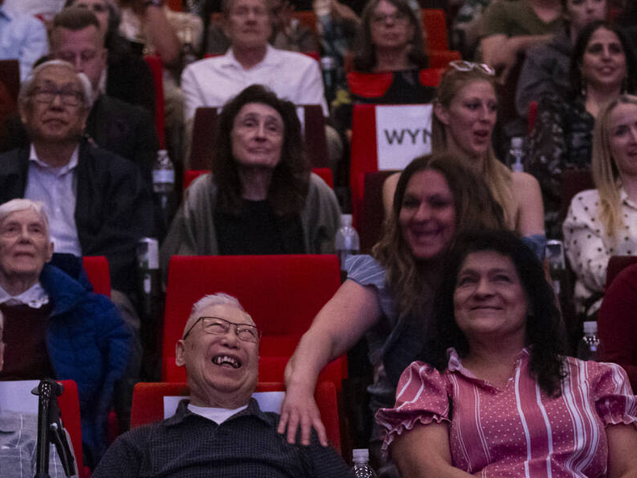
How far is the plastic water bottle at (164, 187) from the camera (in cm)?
961.2
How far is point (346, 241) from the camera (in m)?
8.39
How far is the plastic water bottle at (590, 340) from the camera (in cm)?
710.5
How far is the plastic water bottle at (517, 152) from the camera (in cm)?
1002.2
